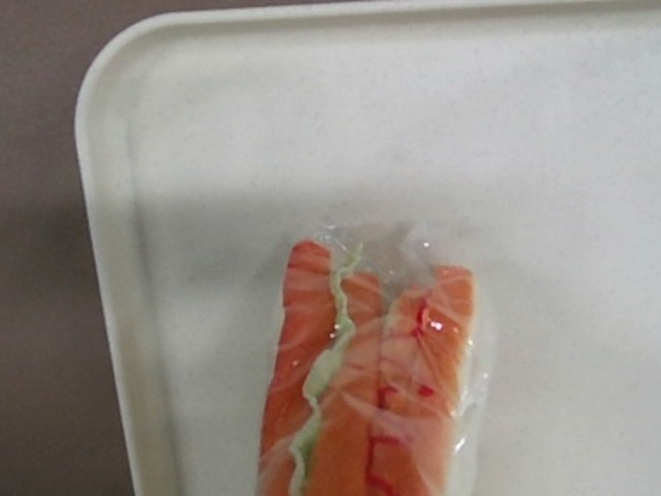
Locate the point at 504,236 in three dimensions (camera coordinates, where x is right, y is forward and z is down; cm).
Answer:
(5.5, 20.9, -0.4)

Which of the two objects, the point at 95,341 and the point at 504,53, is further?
the point at 95,341

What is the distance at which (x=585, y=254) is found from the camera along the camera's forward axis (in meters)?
0.21

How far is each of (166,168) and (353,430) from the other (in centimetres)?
11.8

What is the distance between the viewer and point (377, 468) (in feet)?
0.41

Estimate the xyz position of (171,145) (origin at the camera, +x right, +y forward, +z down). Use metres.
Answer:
(-0.048, 0.216, -0.031)

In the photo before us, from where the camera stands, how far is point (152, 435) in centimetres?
23.1

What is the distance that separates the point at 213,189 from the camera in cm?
21.7

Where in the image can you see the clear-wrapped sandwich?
[363,440]

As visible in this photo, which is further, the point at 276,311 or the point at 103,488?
the point at 103,488

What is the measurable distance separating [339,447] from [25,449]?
0.16 meters

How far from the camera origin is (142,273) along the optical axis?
0.732 feet

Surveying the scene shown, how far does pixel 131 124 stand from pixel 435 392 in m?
0.13

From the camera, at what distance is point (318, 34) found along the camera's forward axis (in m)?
0.21

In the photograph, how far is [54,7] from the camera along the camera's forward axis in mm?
217

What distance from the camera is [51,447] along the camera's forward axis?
24.2cm

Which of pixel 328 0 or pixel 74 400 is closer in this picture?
pixel 328 0

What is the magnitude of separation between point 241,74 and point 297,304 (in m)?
0.08
